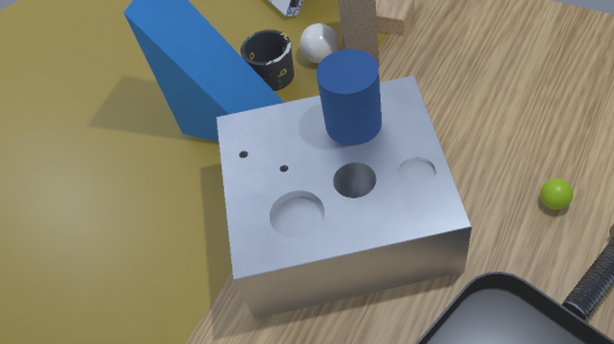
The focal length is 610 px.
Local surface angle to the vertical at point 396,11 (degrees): 90
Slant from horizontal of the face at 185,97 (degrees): 90
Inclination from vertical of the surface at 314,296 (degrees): 0
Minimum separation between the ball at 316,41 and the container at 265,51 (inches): 0.4
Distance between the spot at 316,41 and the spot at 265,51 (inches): 2.3
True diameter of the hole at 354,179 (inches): 1.3
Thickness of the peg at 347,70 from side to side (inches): 1.8
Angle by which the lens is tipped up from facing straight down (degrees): 37
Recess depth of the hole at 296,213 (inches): 0.3
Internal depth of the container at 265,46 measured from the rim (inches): 1.4
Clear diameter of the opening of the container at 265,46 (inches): 1.7
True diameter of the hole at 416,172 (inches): 1.1
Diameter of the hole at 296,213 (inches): 1.6
